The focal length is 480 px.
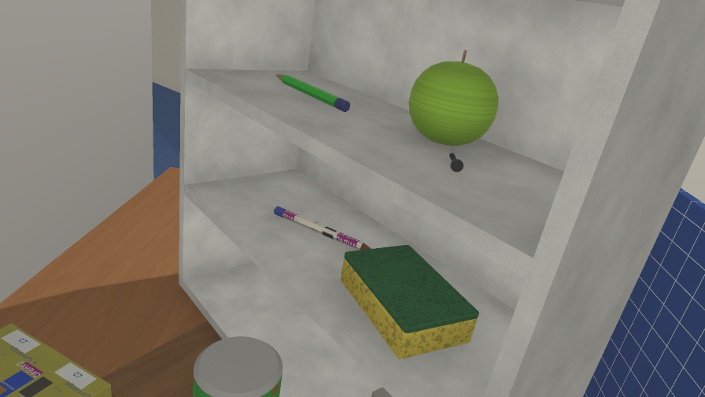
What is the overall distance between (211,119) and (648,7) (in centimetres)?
49.1

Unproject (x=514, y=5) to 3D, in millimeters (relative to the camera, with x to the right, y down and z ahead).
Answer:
(140, -166, 413)

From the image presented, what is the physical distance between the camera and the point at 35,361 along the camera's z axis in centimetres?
41.7

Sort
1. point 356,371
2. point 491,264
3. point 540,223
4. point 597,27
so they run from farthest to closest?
point 356,371 > point 491,264 > point 597,27 > point 540,223

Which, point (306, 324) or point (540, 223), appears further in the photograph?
point (306, 324)

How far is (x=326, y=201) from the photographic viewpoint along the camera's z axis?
621mm

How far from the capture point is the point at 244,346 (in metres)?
0.425

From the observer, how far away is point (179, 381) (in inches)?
20.35

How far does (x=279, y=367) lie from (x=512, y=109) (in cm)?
30.5

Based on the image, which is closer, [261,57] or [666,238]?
[261,57]

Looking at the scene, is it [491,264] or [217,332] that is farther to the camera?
[217,332]

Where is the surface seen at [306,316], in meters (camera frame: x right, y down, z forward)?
(-0.060, 0.154, 0.629)

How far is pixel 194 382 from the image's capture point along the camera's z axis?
392mm

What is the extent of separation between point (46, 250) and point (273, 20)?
1.618 feet

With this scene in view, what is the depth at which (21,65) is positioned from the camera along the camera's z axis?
2.013ft

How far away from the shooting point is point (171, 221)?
82.8 centimetres

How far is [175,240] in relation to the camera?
0.775 metres

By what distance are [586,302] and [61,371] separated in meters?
0.420

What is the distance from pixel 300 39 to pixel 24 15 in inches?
13.67

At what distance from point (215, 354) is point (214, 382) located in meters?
0.031

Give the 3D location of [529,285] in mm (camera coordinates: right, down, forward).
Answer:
(94, 46, 255)

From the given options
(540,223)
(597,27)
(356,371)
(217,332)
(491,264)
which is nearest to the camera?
(540,223)

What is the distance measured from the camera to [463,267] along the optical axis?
1.640 ft
